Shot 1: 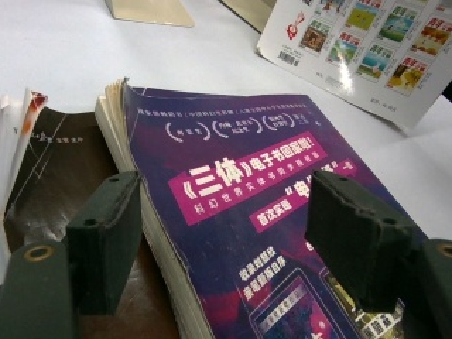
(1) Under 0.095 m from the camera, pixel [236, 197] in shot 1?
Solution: No.
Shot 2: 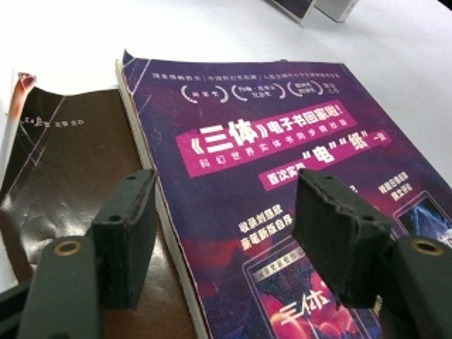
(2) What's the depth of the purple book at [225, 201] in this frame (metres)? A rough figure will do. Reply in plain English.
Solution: Looks like 0.14 m.
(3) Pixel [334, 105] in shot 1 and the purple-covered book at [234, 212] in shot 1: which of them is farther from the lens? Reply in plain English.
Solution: It's pixel [334, 105] in shot 1.
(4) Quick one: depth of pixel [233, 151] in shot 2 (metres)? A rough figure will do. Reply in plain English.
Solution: Roughly 0.16 m.
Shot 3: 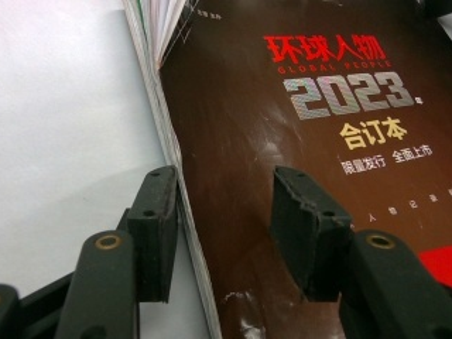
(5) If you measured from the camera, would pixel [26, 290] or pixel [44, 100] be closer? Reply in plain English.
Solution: Pixel [26, 290] is the nearer one.
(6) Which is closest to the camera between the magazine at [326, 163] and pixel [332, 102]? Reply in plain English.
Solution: It looks like the magazine at [326, 163] is nearer.
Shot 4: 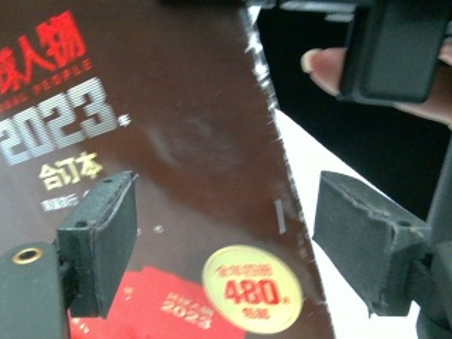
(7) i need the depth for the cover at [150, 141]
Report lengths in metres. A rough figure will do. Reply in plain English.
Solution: The cover at [150, 141] sits about 0.11 m away.
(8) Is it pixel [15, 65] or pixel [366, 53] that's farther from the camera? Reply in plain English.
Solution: It's pixel [15, 65].
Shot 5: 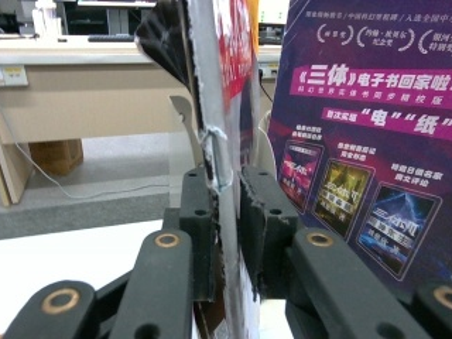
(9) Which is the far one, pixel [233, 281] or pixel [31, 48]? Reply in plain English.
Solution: Pixel [31, 48] is further away.
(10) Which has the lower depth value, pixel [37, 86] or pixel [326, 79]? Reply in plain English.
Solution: Pretty sure it's pixel [326, 79].
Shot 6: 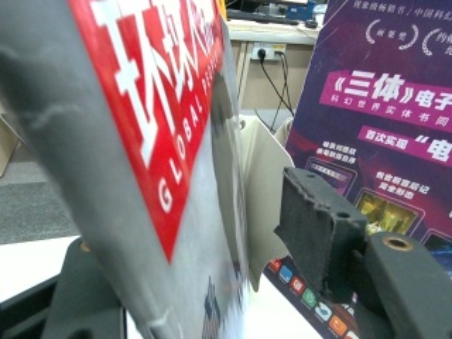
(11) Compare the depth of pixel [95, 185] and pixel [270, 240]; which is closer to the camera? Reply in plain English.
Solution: pixel [95, 185]
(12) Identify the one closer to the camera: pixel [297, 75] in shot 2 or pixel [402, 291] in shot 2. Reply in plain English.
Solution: That's pixel [402, 291] in shot 2.
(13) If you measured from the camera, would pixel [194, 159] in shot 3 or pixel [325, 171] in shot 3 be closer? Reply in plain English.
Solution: Pretty sure it's pixel [194, 159] in shot 3.
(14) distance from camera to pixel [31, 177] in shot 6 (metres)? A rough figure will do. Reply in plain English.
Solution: The depth is 1.41 m.
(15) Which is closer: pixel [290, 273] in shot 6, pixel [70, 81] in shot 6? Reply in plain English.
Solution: Pixel [70, 81] in shot 6 is nearer the lens.
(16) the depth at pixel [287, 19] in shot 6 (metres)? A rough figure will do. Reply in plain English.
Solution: Roughly 1.73 m.
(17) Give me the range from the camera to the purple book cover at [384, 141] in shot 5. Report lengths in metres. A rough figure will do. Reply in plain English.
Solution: The depth is 0.23 m.
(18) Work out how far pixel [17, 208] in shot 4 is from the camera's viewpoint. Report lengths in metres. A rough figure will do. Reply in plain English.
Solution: Depth: 0.16 m.
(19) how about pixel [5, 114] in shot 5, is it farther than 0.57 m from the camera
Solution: Yes.
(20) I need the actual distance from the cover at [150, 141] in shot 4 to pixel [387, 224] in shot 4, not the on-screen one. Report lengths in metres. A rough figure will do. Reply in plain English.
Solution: I'd say 0.08 m.
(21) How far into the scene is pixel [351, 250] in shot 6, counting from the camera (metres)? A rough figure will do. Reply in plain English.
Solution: Looks like 0.08 m.
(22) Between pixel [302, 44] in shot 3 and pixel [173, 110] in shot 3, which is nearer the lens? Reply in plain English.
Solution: Pixel [173, 110] in shot 3 sits closer.
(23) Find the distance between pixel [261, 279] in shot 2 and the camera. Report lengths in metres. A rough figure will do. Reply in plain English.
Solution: Pixel [261, 279] in shot 2 sits about 0.13 m away.
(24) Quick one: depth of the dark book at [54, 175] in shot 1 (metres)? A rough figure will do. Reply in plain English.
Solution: It's 0.14 m away.
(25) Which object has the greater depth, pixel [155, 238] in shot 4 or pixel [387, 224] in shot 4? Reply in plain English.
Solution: Pixel [155, 238] in shot 4 is more distant.
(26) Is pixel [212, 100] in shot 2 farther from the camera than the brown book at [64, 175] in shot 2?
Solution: Yes.
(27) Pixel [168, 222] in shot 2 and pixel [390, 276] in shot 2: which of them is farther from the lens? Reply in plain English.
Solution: Pixel [168, 222] in shot 2 is further.
